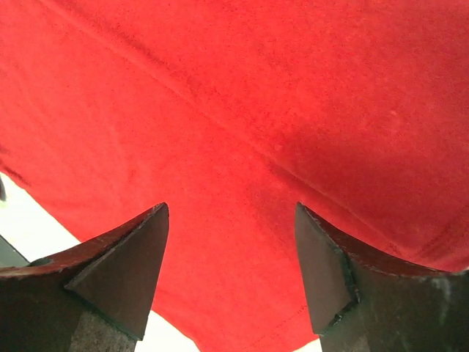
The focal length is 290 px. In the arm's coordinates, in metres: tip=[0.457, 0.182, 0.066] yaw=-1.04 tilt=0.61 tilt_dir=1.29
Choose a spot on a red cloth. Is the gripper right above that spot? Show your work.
Red cloth: pixel (235, 110)
Spot straight below the gripper: (263, 175)
Error right in the image: about -0.019 m
Error up in the image: about 0.041 m
Image right, in the arm's axes = (cos(yaw), sin(yaw)) = (cos(-1.04), sin(-1.04)) = (0.506, -0.862)
Image up, in the arm's axes = (-sin(yaw), cos(yaw)) = (0.862, 0.506)
Move = error right * image right + error up * image up = -0.019 * (0.506, -0.862) + 0.041 * (0.862, 0.506) = (0.026, 0.037) m
Goal = tip + move = (0.457, 0.182) + (0.026, 0.037) = (0.483, 0.219) m
Length of the move = sqrt(0.026^2 + 0.037^2) = 0.045 m
Lined up (within 0.02 m)? 0.045 >= 0.02, so no
